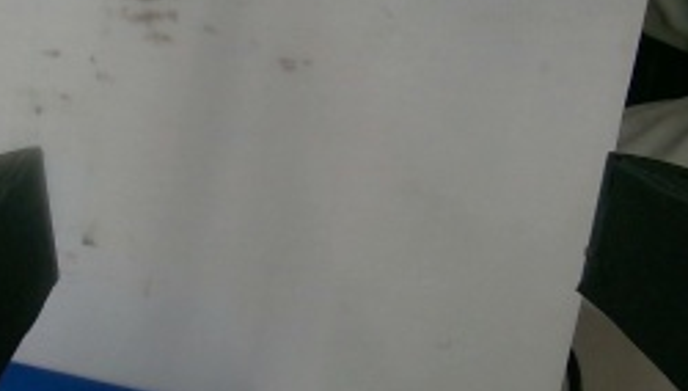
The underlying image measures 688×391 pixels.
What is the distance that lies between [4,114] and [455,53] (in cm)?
24.0

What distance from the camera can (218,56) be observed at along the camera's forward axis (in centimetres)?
29.6

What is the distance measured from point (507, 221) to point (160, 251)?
180mm

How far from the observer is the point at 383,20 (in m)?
0.294

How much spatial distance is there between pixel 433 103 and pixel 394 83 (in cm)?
2.1

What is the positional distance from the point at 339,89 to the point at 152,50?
0.099 metres

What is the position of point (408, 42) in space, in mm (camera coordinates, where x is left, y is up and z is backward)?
(-31, 75, -296)

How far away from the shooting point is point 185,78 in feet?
0.979

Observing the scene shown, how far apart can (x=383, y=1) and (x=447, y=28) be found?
0.033m

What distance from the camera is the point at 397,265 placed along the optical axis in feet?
1.038

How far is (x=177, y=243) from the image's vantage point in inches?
12.37

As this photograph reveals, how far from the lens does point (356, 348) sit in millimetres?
325

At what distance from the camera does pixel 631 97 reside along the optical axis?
54.6 centimetres

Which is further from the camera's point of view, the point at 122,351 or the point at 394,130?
the point at 122,351

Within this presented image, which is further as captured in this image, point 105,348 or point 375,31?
point 105,348

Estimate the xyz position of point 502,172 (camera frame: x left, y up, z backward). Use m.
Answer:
(-0.076, 0.012, -0.308)

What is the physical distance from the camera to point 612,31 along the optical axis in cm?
29.6

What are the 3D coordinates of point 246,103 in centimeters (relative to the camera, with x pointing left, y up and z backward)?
(5.0, 4.7, -30.1)

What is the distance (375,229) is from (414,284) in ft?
0.114

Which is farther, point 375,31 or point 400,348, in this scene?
point 400,348

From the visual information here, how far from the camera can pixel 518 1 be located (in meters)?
0.293
